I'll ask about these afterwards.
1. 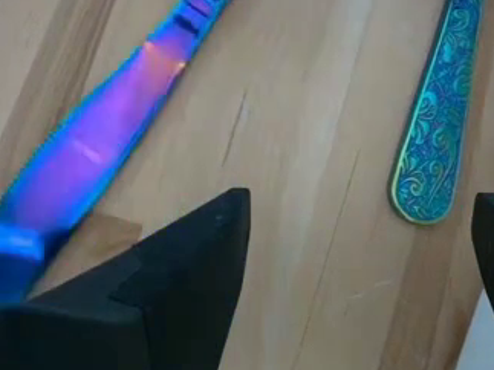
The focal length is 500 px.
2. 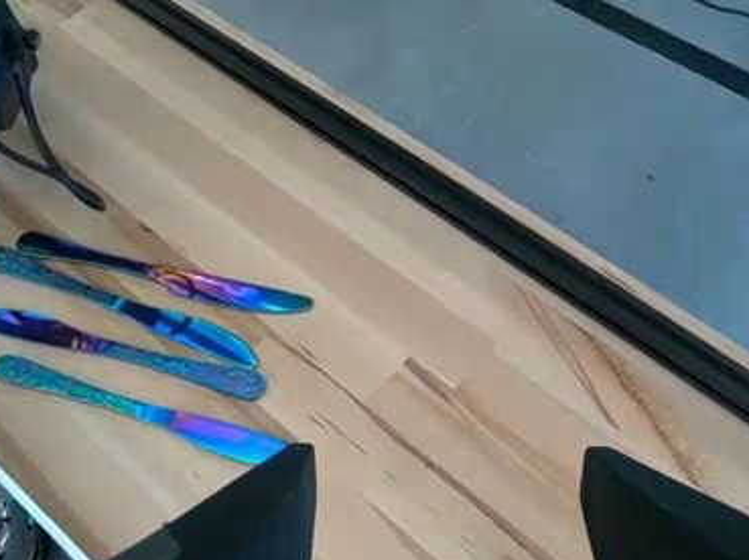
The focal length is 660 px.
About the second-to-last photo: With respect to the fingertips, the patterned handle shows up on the right side of the frame.
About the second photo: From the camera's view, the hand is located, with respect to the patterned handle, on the right.
